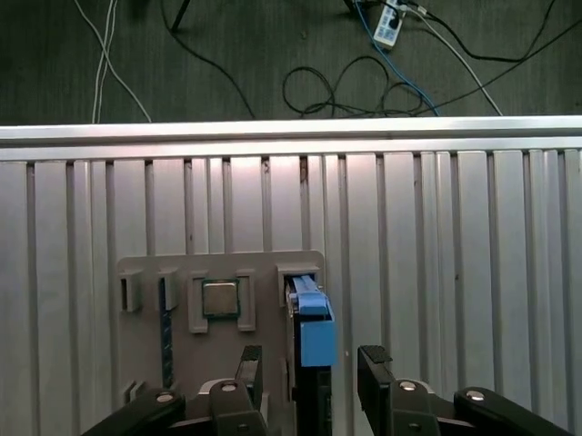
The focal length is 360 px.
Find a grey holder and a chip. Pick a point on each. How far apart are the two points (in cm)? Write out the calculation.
Grey holder: at (265, 268), depth ≈ 36.3 cm
Chip: at (220, 297), depth ≈ 34.9 cm
Gap in the image plane ≈ 5.0 cm
Depth gap = 36.3 - 34.9 = 1.4 cm
Total distance = √(gap in the image plane² + depth gap²) = √(5.0² + 1.4²) = 5.2 cm
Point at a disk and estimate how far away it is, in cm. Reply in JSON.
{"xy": [313, 328], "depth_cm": 21.3}
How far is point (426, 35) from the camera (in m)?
1.245
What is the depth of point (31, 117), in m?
1.204
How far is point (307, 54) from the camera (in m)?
1.227
